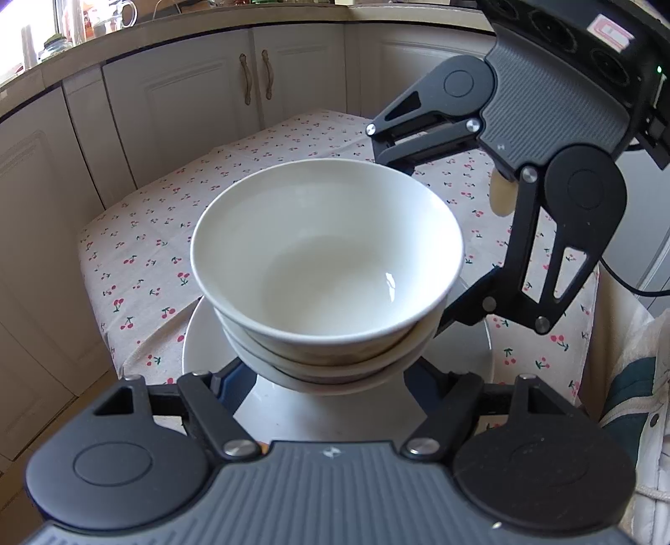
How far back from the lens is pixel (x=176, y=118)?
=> 56.2 centimetres
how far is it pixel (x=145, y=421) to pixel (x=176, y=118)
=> 70.5 centimetres
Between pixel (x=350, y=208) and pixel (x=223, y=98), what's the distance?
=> 67.7 centimetres
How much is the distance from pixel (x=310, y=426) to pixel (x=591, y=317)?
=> 25.9 centimetres
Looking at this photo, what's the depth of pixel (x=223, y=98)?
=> 62.7 centimetres
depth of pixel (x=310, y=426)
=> 16.1 centimetres
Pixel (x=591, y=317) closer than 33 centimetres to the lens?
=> yes
